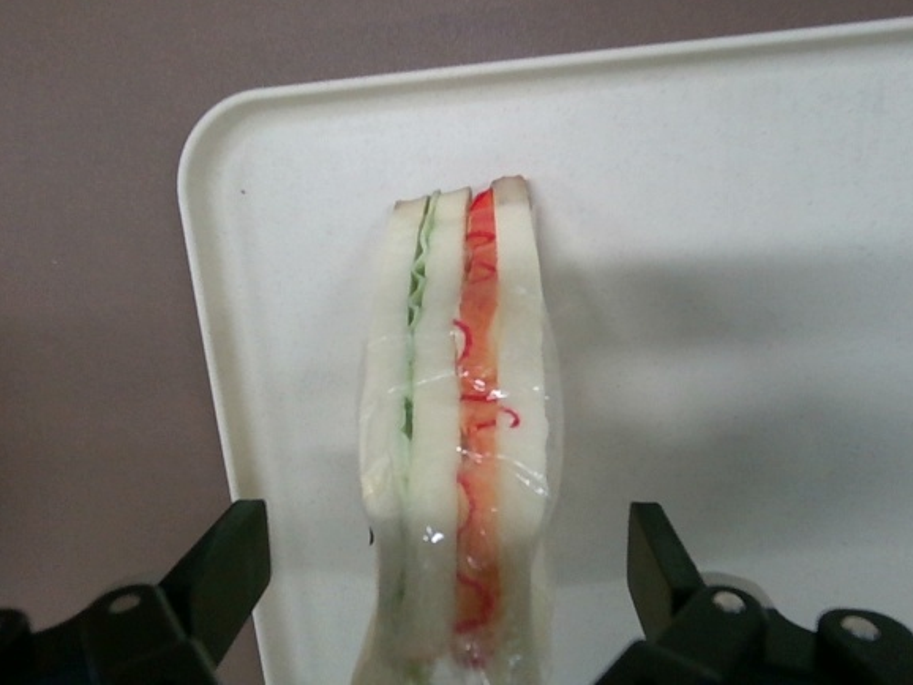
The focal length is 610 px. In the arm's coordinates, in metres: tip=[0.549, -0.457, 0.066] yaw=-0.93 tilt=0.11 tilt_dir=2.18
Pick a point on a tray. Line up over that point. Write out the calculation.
Tray: pixel (779, 243)
Going straight down, the gripper lands at: (453, 510)
Error right in the picture ≈ 0.100 m
Error up in the picture ≈ 0.067 m
Picture right, in the arm's axes = (cos(yaw), sin(yaw)) = (cos(-0.93), sin(-0.93)) = (0.598, -0.802)
Picture up, in the arm's axes = (-sin(yaw), cos(yaw)) = (0.802, 0.598)
Move = error right × picture right + error up × picture up = 0.100 × (0.598, -0.802) + 0.067 × (0.802, 0.598) = (0.114, -0.040) m
New position = tip + move = (0.549, -0.457) + (0.114, -0.040) = (0.663, -0.497) m
Distance to move = √(0.114² + (-0.040)²) = 0.121 m
Already lined up (within 0.02 m)? 0.121 ≥ 0.02, so no
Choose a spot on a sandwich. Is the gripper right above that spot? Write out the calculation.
Sandwich: pixel (465, 431)
Going straight down, the gripper lands at: (453, 510)
Error right in the picture ≈ 0.005 m
Error up in the picture ≈ 0.025 m
Picture right, in the arm's axes = (cos(yaw), sin(yaw)) = (cos(-0.93), sin(-0.93)) = (0.598, -0.802)
Picture up, in the arm's axes = (-sin(yaw), cos(yaw)) = (0.802, 0.598)
Move = error right × picture right + error up × picture up = 0.005 × (0.598, -0.802) + 0.025 × (0.802, 0.598) = (0.023, 0.011) m
New position = tip + move = (0.549, -0.457) + (0.023, 0.011) = (0.572, -0.446) m
Distance to move = √(0.023² + 0.011²) = 0.025 m
Lined up (within 0.02 m)? 0.025 ≥ 0.02, so no
